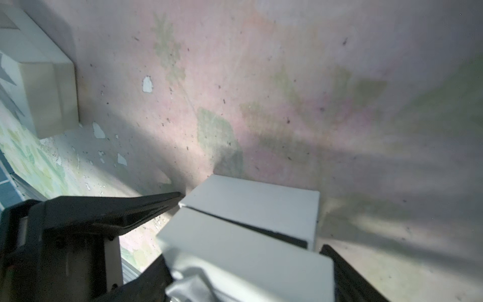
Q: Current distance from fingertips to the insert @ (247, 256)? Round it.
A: 4cm.
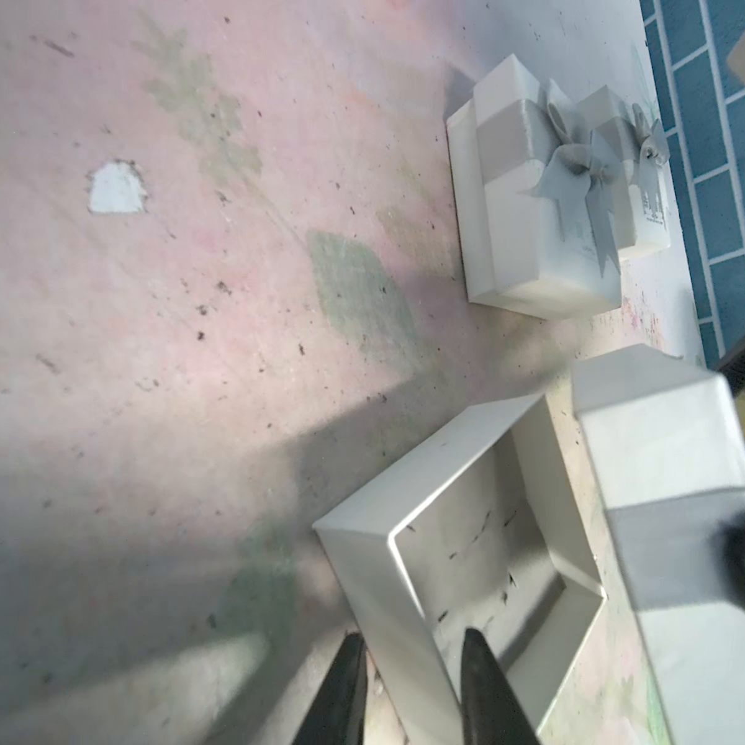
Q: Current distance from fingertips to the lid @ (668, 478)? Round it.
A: 6cm.
